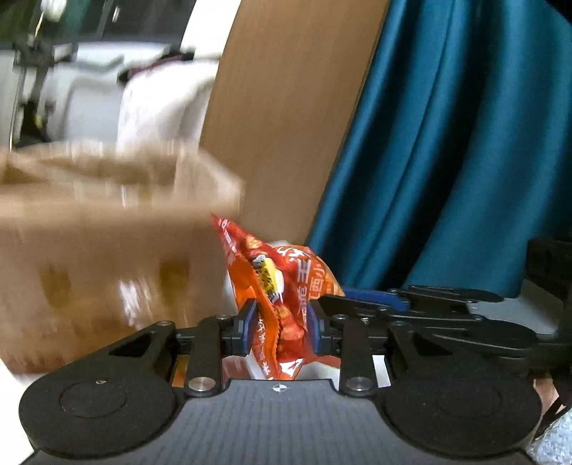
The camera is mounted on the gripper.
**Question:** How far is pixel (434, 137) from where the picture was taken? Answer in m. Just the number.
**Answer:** 0.475

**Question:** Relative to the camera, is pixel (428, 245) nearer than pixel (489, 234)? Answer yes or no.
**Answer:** No

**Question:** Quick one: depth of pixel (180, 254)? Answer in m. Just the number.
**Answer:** 0.220

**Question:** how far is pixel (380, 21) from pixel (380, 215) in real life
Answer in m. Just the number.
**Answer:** 0.506

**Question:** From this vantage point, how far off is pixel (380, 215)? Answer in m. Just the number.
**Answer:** 0.625

